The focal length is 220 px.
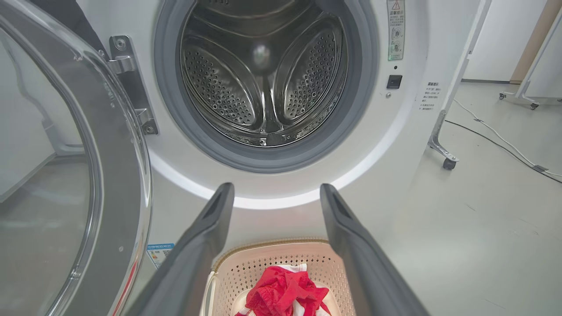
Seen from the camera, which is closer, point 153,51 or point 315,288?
point 153,51

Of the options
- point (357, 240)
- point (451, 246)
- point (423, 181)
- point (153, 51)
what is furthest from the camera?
point (423, 181)

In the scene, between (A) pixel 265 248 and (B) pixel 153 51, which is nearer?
(B) pixel 153 51

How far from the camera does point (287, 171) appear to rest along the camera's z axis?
1.325 ft

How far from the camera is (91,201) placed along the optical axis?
0.21m

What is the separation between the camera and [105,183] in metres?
0.22

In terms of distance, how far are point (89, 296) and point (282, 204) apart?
300 mm

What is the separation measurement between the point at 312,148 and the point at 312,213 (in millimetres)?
143

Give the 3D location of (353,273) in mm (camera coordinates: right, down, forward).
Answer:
(22, 32, 66)

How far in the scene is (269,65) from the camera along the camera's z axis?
626mm

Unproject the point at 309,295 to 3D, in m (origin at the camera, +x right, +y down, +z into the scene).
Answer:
(0.048, 0.216, 0.364)

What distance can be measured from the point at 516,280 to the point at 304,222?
601 mm

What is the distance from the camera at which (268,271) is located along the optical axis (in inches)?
17.51

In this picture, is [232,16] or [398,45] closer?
[398,45]

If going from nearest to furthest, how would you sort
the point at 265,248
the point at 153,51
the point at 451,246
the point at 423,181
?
the point at 153,51
the point at 265,248
the point at 451,246
the point at 423,181

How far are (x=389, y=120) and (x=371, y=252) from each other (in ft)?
1.19

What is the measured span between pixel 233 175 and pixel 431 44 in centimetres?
37.0

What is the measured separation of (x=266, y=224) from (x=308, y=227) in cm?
9.3

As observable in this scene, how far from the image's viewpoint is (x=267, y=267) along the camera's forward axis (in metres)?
0.46

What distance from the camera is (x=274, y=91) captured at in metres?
0.66

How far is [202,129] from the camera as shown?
1.160 ft

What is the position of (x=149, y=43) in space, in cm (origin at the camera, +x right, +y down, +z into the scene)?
(-17.6, -16.8, 27.9)

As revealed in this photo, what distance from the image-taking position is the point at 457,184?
0.88 metres
